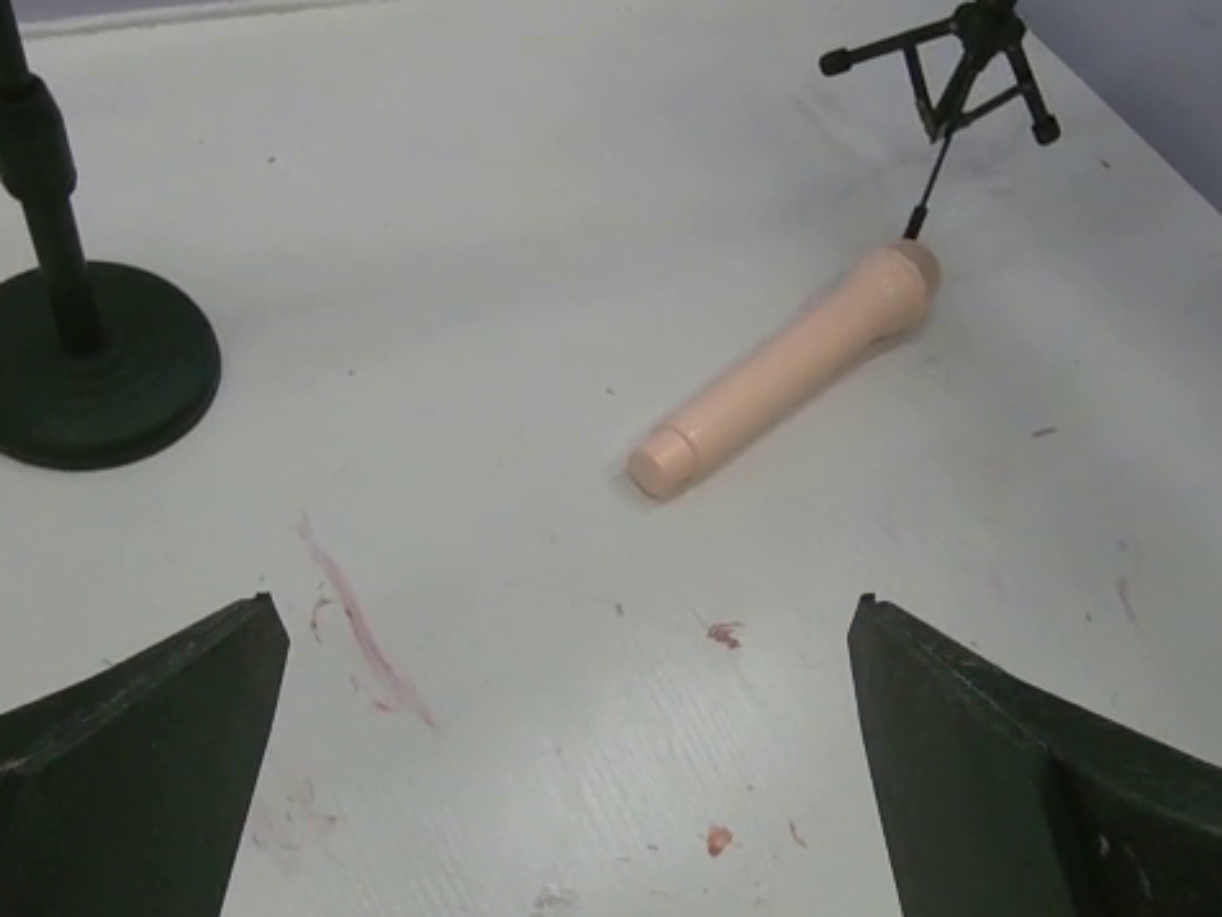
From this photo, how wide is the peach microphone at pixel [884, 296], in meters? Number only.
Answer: 0.035
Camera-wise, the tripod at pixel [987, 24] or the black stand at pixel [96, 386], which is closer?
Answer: black stand
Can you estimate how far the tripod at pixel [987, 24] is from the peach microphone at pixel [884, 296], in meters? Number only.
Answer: 0.167
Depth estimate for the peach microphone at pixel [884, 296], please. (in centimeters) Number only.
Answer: 55.0
